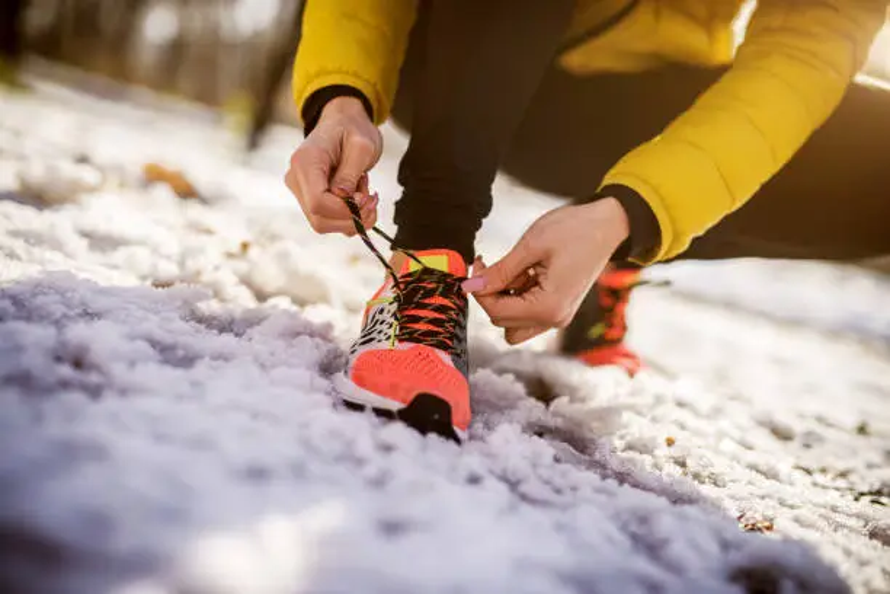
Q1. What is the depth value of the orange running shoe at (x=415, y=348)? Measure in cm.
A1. The orange running shoe at (x=415, y=348) sits about 53.7 cm away.

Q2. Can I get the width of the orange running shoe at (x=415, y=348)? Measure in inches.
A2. Best guess: 3.6 in.

